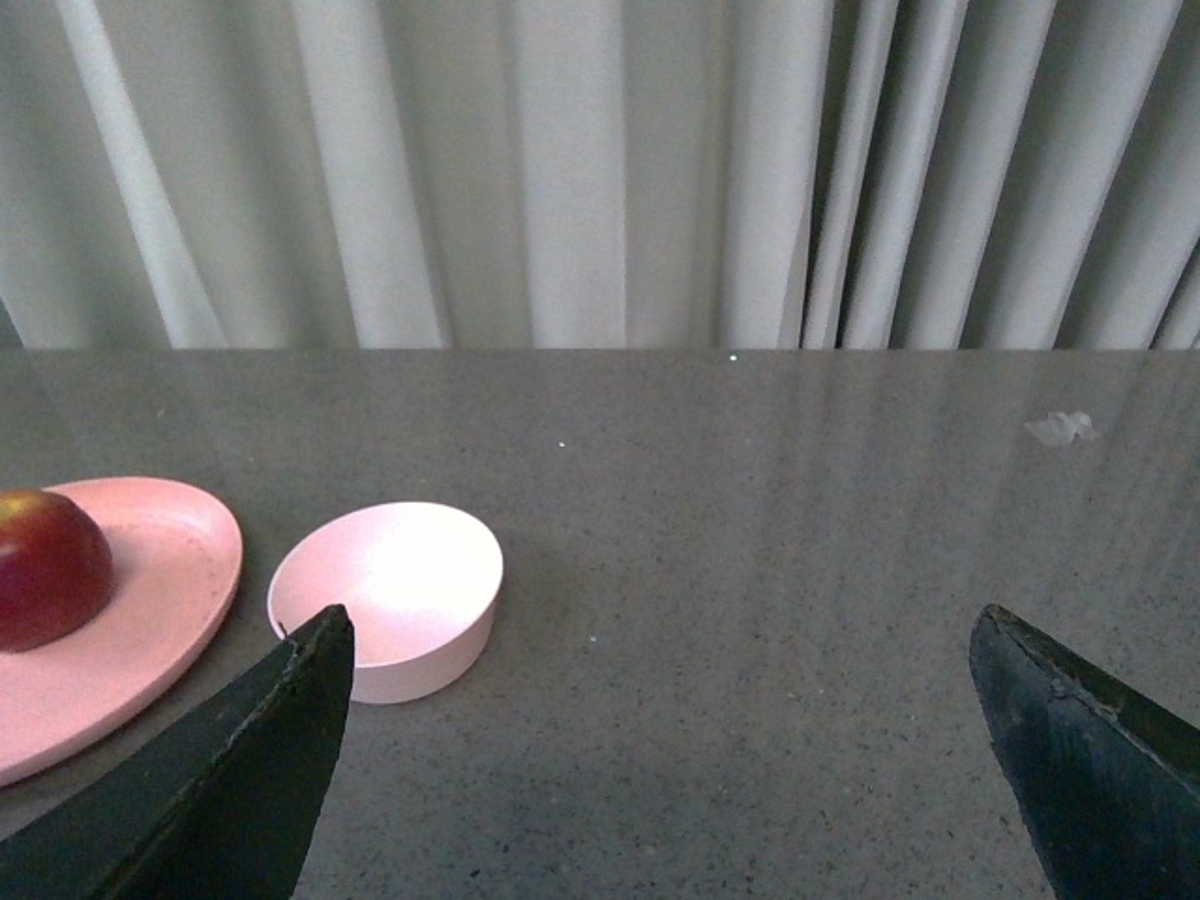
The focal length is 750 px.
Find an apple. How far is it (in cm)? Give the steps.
Position in the image: (57, 557)
Endpoints: (58, 495), (58, 638)
Apparent size = 638 - 495 = 143 px
True size ≈ 7.6 cm
Depth = focal length × true size / apparent size = 750 × 7.6 / 143 = 39.9 cm
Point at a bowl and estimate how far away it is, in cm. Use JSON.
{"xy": [415, 570], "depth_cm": 44.2}
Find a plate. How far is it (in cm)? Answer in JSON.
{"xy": [72, 689], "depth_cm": 37.5}
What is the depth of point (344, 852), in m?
0.310
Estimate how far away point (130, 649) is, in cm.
39.6
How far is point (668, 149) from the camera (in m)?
0.617
